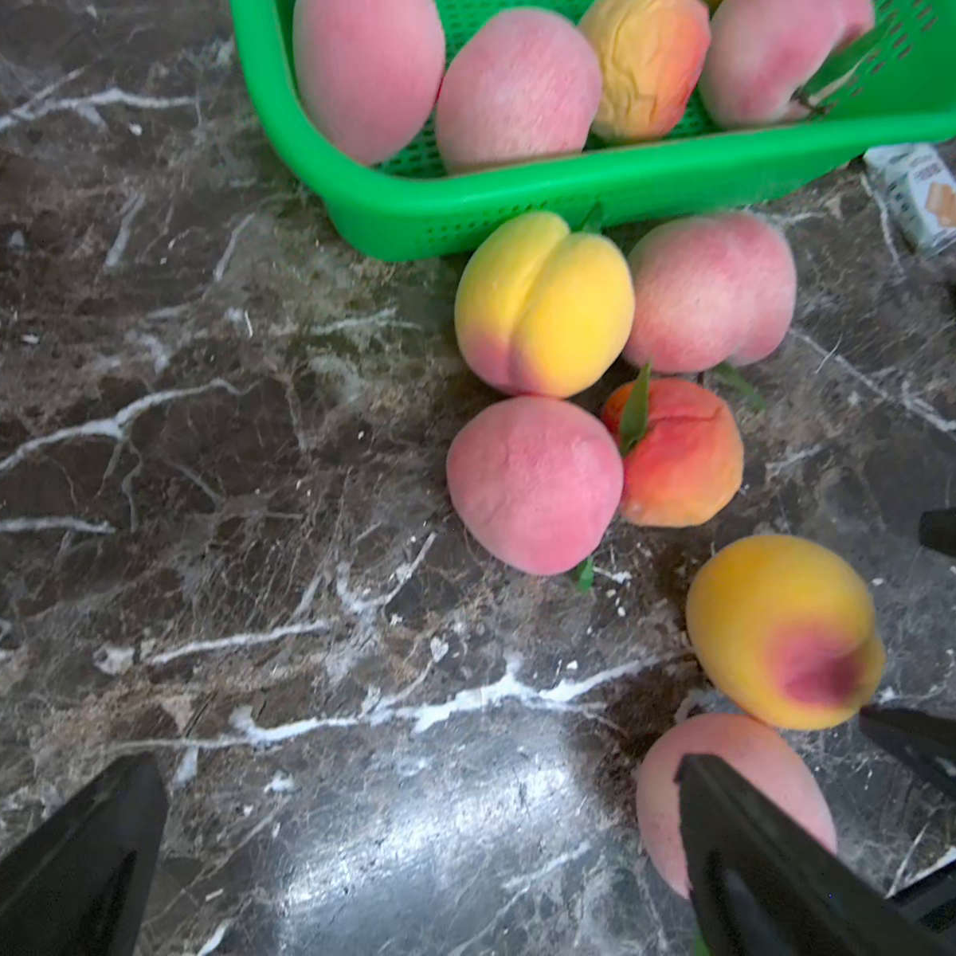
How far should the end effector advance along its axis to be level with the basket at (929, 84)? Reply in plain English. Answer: Only counting the approach direction, the basket at (929, 84) is forward of the fingertip plane by 0.278m.
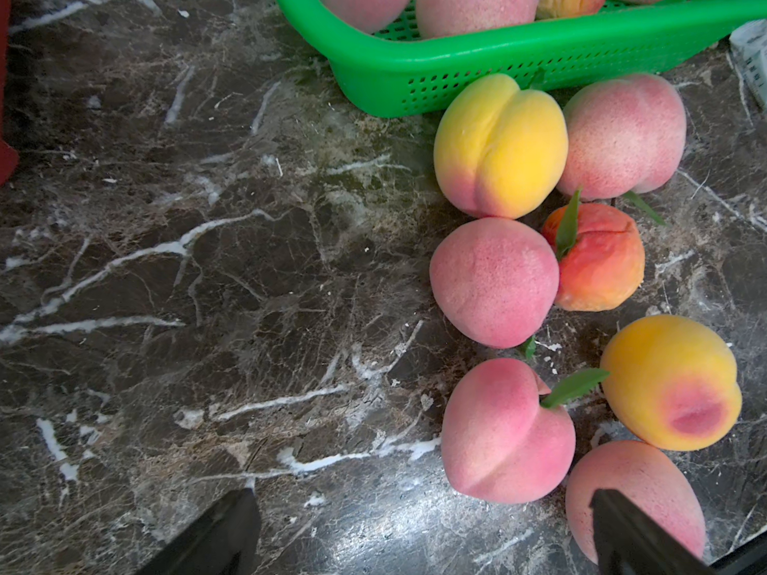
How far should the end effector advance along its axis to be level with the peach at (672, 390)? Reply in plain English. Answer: Only counting the approach direction, the peach at (672, 390) is forward of the fingertip plane by 0.100m.
